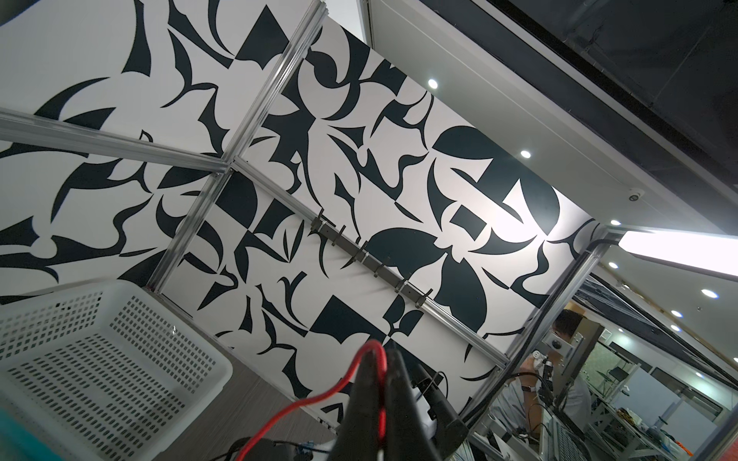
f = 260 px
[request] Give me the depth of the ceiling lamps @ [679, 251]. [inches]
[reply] 20.7 in
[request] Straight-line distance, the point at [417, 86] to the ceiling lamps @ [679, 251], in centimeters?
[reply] 69.2 cm
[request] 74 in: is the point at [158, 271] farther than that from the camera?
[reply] nope
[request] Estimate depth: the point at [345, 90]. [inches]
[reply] 29.6 in
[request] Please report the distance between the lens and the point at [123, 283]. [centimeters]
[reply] 60.1 cm
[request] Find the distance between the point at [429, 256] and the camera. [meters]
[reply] 0.775 m
